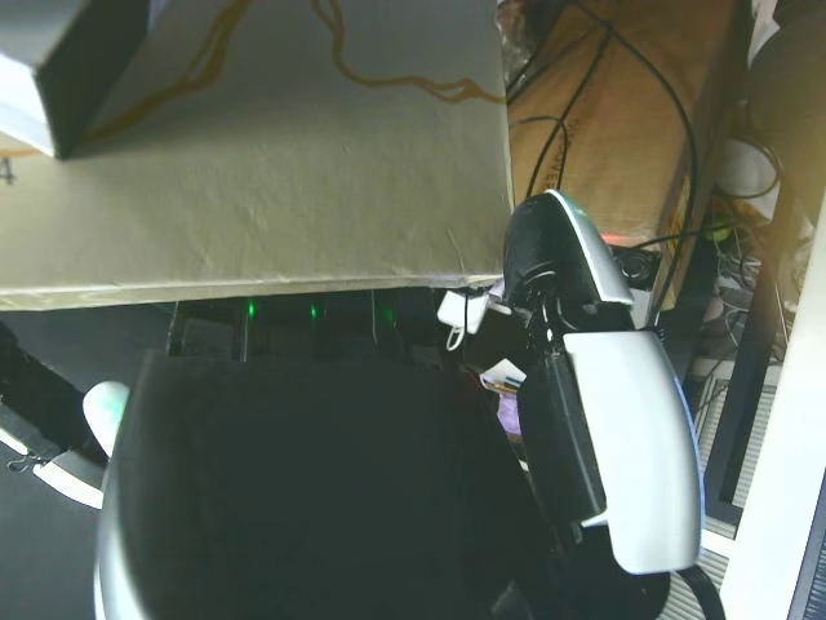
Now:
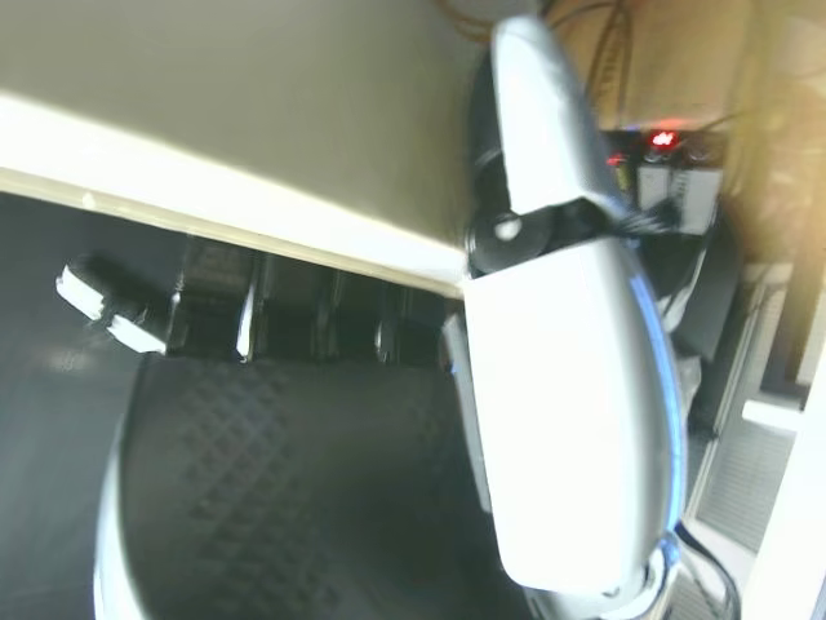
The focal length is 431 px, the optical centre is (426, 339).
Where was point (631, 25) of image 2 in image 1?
[574, 138]
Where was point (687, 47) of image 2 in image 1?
[623, 166]
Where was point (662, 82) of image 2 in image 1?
[599, 196]
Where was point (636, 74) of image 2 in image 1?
[575, 185]
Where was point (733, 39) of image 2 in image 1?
[667, 164]
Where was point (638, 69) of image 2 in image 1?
[577, 180]
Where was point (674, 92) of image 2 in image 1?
[609, 207]
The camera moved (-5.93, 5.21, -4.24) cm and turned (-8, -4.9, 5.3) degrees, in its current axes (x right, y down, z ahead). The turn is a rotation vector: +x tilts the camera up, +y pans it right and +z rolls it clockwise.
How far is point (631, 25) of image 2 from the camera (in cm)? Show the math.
Match in image 1: (574, 138)
Lens distortion: too large to triangulate
Depth by eye ≈ 59.7 cm
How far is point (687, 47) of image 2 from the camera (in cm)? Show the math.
Match in image 1: (623, 166)
Lens distortion: too large to triangulate
Depth by eye ≈ 53.9 cm
